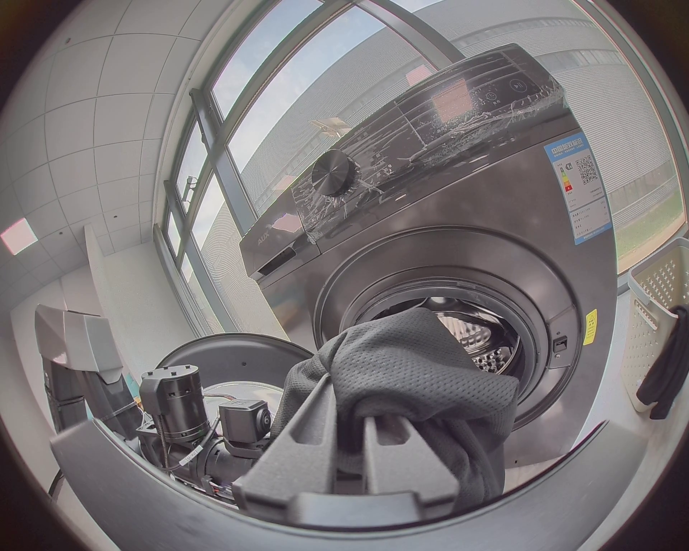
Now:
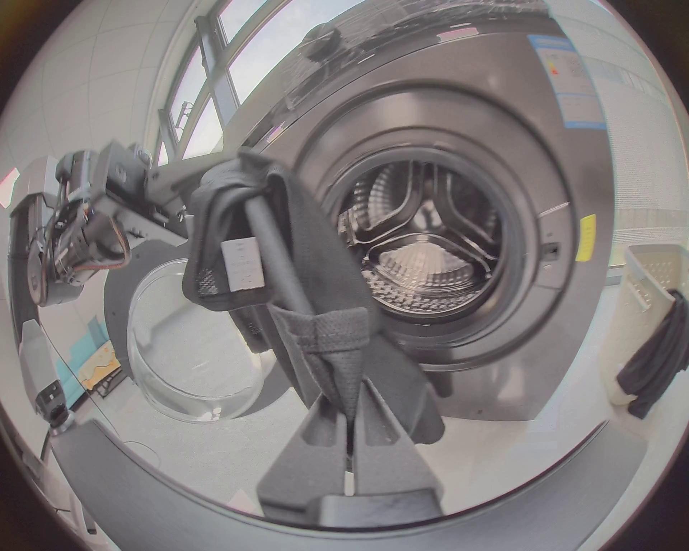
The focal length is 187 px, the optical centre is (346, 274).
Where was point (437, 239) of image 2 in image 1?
[453, 312]
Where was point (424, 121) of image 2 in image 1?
[443, 261]
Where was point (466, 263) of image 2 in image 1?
[484, 327]
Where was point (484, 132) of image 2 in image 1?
[498, 264]
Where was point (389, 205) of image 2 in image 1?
hidden
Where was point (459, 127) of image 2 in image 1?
[475, 262]
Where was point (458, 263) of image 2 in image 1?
[476, 328]
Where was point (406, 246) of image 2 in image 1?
hidden
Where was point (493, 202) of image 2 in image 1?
[507, 320]
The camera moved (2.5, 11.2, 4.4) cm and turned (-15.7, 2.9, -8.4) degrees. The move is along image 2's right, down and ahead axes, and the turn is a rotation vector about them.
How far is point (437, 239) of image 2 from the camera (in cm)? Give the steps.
Match in image 1: (453, 312)
Lens distortion: too large to triangulate
Depth ≈ 48.6 cm
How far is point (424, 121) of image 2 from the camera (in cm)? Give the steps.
Match in image 1: (443, 261)
Lens distortion: too large to triangulate
Depth ≈ 16.0 cm
